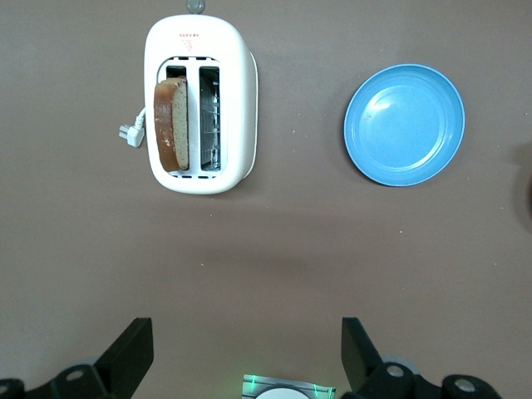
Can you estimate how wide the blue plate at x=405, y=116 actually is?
19.6 cm
